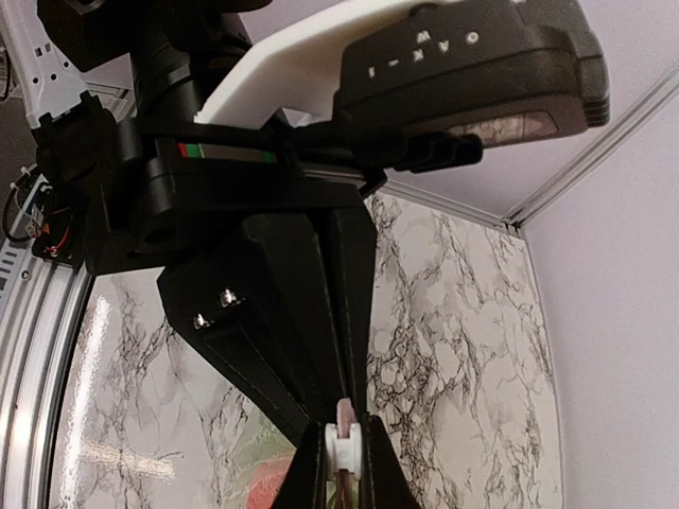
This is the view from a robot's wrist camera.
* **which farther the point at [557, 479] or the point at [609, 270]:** point at [609, 270]
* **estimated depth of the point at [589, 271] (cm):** 54.1
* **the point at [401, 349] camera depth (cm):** 45.8
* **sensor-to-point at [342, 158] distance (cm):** 12.6
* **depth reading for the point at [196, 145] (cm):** 8.4
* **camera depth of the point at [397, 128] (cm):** 6.5
